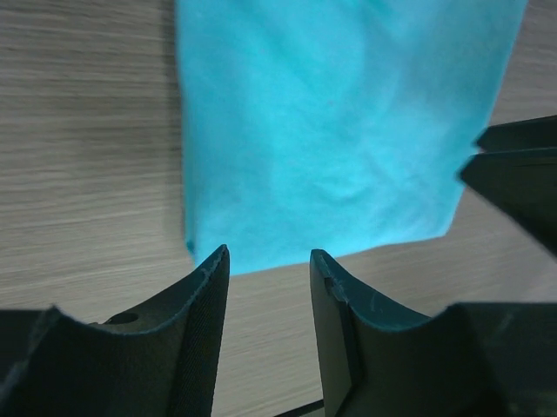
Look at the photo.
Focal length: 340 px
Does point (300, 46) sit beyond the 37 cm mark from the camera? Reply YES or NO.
NO
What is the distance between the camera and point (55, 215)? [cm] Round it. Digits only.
16
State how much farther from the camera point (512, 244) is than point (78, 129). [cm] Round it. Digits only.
22
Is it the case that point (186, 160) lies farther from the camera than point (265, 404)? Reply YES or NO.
NO
